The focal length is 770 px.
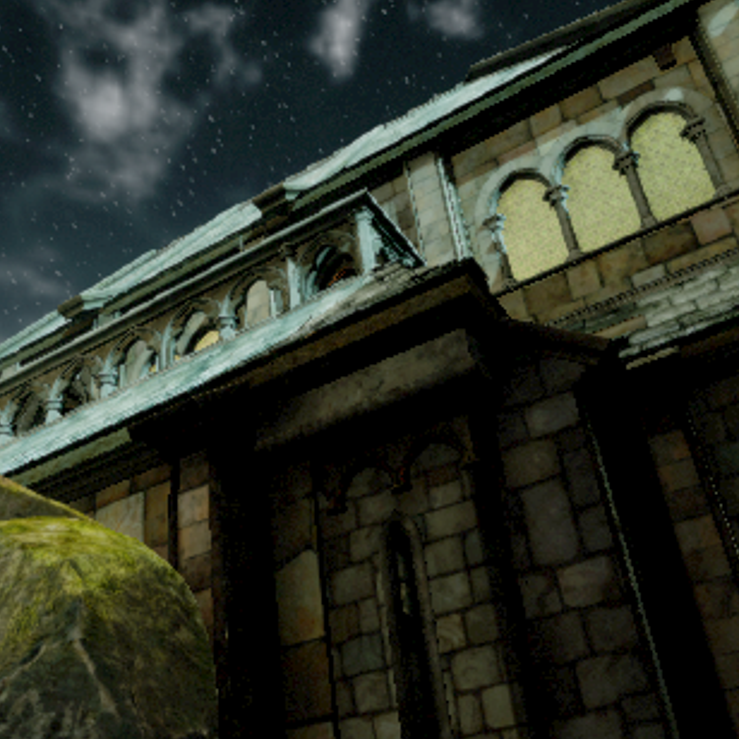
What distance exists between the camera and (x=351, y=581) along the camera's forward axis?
593 centimetres

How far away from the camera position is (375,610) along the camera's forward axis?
5.72 meters

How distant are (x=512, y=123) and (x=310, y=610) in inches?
323

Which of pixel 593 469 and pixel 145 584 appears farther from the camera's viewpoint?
pixel 593 469

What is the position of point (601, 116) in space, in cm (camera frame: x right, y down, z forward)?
(316, -339, 1079)

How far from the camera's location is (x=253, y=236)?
13.3 m

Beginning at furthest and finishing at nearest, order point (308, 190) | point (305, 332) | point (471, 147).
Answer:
point (308, 190), point (471, 147), point (305, 332)

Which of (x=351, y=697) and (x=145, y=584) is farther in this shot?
(x=351, y=697)

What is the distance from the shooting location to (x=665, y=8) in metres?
10.6

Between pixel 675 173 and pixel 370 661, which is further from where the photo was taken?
pixel 675 173

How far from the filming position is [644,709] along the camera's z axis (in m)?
4.77

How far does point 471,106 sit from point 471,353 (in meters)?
6.78

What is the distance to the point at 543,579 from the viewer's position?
5.52m

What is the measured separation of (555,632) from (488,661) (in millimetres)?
564

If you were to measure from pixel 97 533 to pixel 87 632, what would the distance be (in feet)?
3.11

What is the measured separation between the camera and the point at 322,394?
6.62 metres

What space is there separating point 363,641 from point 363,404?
6.20ft

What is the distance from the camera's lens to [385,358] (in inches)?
253

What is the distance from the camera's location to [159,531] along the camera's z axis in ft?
23.4

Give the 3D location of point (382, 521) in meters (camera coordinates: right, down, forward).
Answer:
(0.11, 1.23, 6.03)

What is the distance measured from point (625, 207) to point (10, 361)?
13660mm

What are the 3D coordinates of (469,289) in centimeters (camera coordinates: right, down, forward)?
(78, -60, 606)

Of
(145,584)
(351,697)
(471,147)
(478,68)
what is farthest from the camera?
(478,68)
